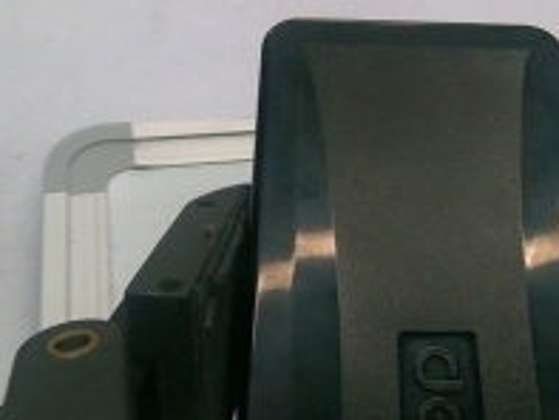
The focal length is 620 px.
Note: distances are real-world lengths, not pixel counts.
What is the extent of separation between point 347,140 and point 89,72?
16.0cm

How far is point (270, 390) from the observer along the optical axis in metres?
0.075

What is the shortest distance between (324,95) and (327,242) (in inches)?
0.99

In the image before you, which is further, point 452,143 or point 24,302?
point 24,302

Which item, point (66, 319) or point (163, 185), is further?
point (163, 185)

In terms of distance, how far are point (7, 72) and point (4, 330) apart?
98 mm

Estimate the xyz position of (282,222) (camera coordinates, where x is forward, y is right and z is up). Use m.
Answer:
(0.086, 0.001, -0.002)

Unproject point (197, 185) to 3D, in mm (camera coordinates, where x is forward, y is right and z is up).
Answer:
(190, -24, 7)

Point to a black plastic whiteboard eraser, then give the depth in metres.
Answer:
[412, 236], 0.083 metres

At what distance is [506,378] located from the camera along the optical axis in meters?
0.073

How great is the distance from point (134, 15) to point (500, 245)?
0.203 metres

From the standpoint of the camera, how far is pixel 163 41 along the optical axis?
9.44 inches

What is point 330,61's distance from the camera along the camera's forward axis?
0.099 metres

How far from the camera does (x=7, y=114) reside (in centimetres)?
21.2

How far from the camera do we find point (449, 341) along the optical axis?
0.075 meters

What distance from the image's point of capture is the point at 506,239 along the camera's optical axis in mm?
82

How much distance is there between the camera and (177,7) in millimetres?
252

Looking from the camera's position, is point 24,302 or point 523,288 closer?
point 523,288
